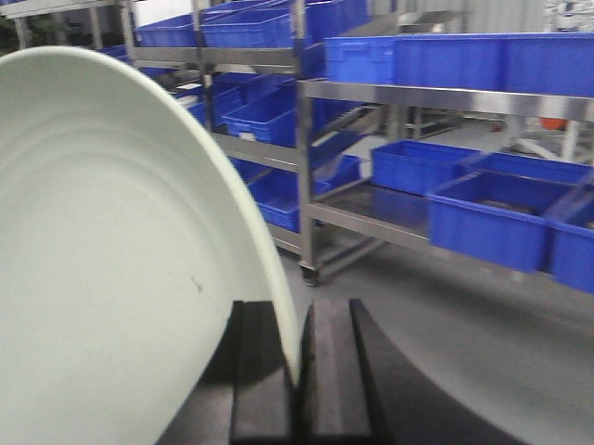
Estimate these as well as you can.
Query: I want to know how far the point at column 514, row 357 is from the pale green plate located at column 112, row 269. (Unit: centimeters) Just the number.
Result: 166.3
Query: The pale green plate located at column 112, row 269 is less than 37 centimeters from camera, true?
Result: Yes.
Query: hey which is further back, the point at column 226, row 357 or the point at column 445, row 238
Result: point at column 445, row 238
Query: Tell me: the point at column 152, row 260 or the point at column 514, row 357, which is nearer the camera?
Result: point at column 152, row 260
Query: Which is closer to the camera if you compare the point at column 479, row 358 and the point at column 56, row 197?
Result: point at column 56, row 197
